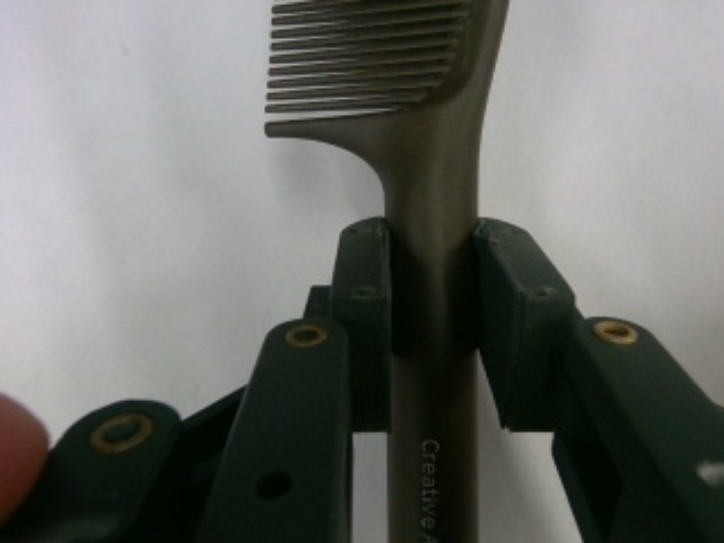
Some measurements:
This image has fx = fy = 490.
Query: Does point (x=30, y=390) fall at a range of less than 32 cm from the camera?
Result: yep
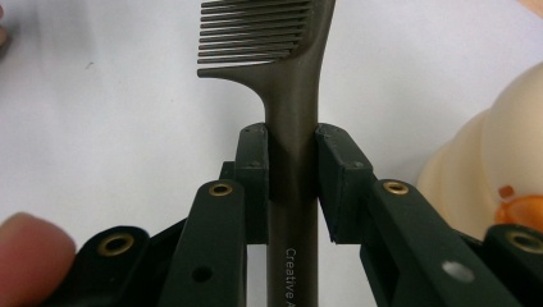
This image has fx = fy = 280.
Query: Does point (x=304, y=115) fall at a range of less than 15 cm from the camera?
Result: yep
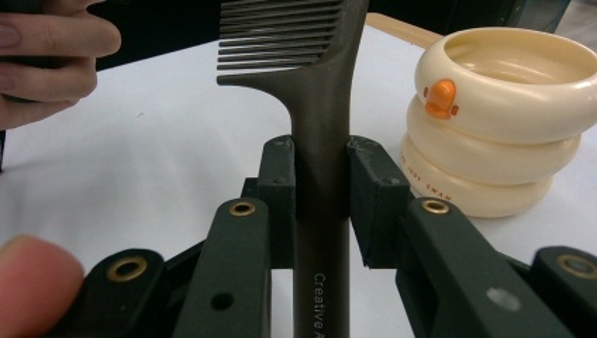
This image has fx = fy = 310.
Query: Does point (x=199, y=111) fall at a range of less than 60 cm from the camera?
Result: yep
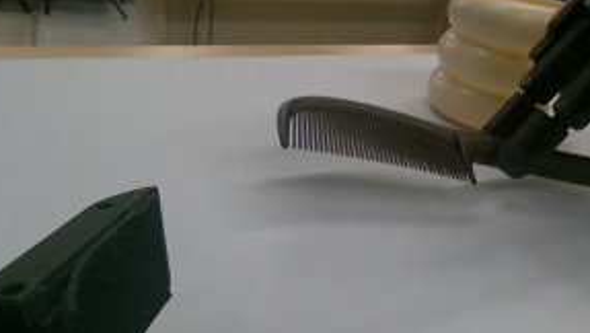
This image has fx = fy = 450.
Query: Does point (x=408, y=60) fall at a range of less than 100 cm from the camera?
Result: yep
